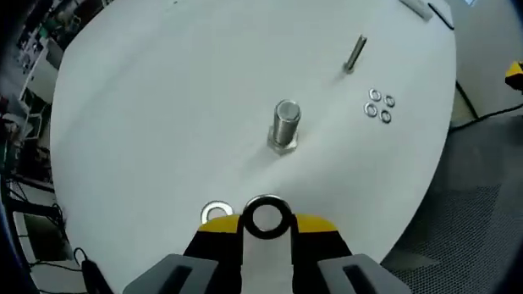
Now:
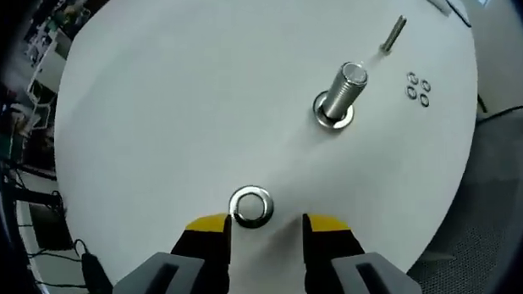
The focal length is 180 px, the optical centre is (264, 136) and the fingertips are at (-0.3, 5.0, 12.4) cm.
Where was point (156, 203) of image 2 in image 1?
[146, 215]
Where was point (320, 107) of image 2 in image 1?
[272, 134]
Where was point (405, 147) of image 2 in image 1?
[360, 163]
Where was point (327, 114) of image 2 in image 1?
[276, 140]
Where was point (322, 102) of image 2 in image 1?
[273, 128]
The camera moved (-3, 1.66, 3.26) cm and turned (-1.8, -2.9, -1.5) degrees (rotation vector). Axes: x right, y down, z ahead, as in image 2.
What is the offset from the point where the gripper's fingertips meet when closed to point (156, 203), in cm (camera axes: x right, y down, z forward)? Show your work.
Match in image 1: (146, 215)
Lens distortion: too large to triangulate
Depth ≈ 14.5 cm
Right of the camera ≈ -10.7 cm
Down from the camera ≈ 6.6 cm
Offset = (right, down, depth) − fingertips = (-10.7, 6.6, 14.5) − (-0.3, 5.0, 12.4) = (-10.4, 1.6, 2.1) cm
If I closed now, would that point be between the fingertips? no
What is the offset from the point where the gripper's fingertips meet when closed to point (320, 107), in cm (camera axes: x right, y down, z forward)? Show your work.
Match in image 1: (272, 134)
Lens distortion: small
Corrected for the turn = (272, 134) rotated by (1.8, 2.9, 1.5) degrees = (281, 129)
Disparity in x = 281 − 320 = -39 px
Pixels from centre = 281 − 264 = 17 px
Depth = (focal length × move right − pixels from centre × move ahead) ÷ disparity = (180 × (-3) − 17 × 3.26) ÷ (-39) = (-540 − 55.42) ÷ (-39) = -595.42 ÷ (-39) = 15.3 cm
Right of the camera ≈ 5.0 cm
Down from the camera ≈ -2.6 cm
Offset = (right, down, depth) − fingertips = (5.0, -2.6, 15.3) − (-0.3, 5.0, 12.4) = (5.3, -7.6, 2.9) cm
If I closed now, would that point be between the fingertips? no
